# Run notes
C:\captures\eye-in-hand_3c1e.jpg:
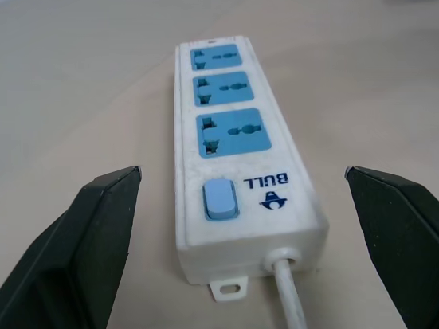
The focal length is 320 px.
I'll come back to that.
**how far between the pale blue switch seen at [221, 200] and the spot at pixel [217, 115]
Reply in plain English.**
A string stretched from the pale blue switch seen at [221, 200] to the spot at pixel [217, 115] would measure 62mm.

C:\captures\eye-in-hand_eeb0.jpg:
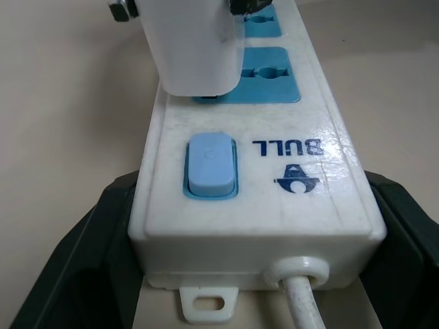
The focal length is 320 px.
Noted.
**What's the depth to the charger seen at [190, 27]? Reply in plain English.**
Judging by eye, the charger seen at [190, 27] is 72mm from the camera.

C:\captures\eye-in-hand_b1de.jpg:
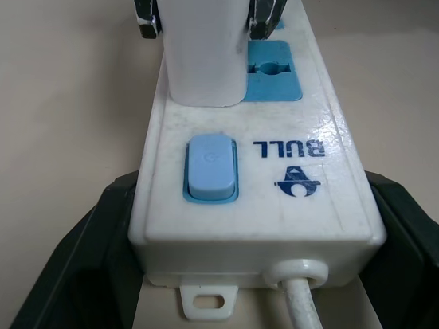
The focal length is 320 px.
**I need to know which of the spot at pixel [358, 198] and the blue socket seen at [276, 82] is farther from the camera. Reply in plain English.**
Ranking the spot at pixel [358, 198] and the blue socket seen at [276, 82] by depth, the farther comes out as the blue socket seen at [276, 82].

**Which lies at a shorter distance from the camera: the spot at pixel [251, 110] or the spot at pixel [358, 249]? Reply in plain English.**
Between the spot at pixel [251, 110] and the spot at pixel [358, 249], the one closer to the camera is the spot at pixel [358, 249].

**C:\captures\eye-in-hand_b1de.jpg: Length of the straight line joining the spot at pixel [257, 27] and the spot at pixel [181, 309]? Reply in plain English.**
In the real scene, the spot at pixel [257, 27] and the spot at pixel [181, 309] are separated by 78mm, point to point.

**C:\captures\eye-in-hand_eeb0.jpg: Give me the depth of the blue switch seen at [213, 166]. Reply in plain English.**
The blue switch seen at [213, 166] lies at roughly 76mm from the camera.

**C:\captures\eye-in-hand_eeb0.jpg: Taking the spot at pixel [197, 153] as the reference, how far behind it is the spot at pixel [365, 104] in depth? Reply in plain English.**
Seen from the camera, the spot at pixel [365, 104] lies further off than the spot at pixel [197, 153] by about 65mm.

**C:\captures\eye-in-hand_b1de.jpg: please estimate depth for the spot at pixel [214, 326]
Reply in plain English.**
The camera is separated from the spot at pixel [214, 326] by 87mm.

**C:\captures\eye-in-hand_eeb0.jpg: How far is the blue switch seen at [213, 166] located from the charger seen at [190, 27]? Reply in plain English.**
distance from the blue switch seen at [213, 166] to the charger seen at [190, 27] is roughly 33mm

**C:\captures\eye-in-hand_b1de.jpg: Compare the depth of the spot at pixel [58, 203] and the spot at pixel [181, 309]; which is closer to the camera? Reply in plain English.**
Of the spot at pixel [58, 203] and the spot at pixel [181, 309], the lower depth value goes to the spot at pixel [181, 309].

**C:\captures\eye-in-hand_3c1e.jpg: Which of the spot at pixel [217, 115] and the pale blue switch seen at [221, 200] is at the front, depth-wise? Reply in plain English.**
Of the spot at pixel [217, 115] and the pale blue switch seen at [221, 200], nearest the camera position is the pale blue switch seen at [221, 200].

